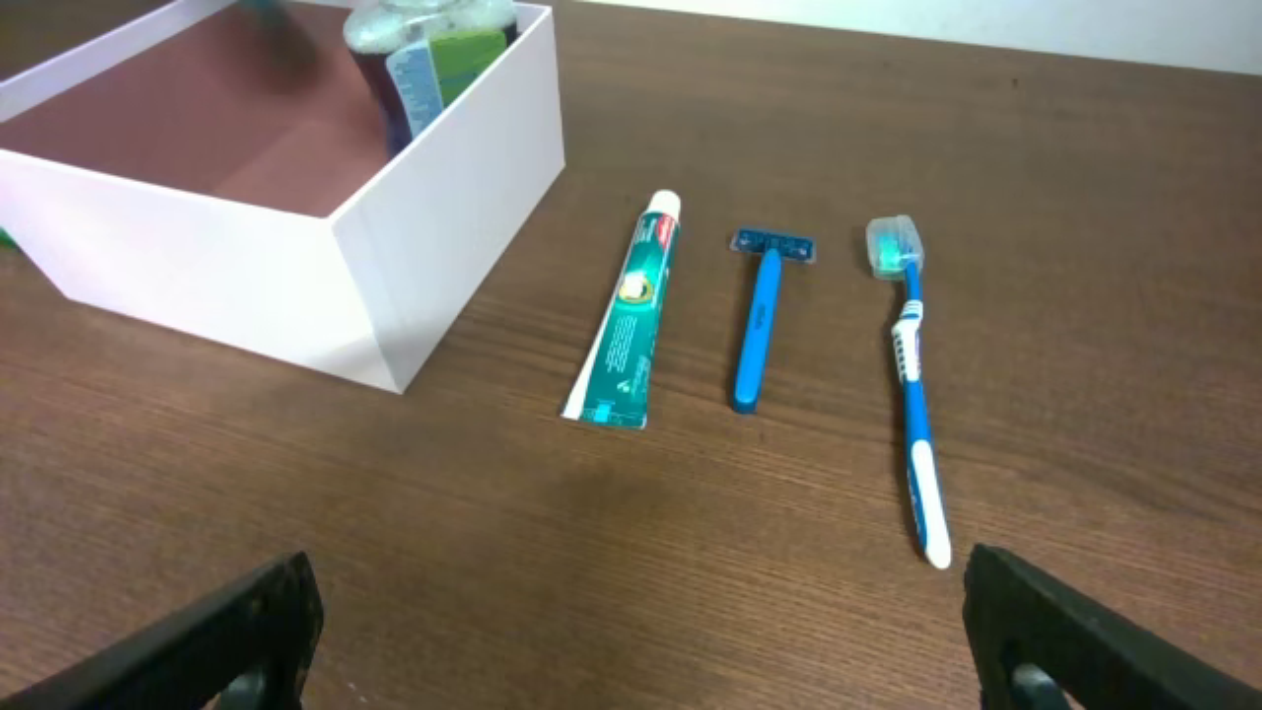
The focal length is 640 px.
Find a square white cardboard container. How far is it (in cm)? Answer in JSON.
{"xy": [336, 292], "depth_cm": 23.3}
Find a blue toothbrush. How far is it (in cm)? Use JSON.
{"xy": [896, 253], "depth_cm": 32.4}
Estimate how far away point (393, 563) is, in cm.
22.8
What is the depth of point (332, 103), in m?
0.414
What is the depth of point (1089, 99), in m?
0.457
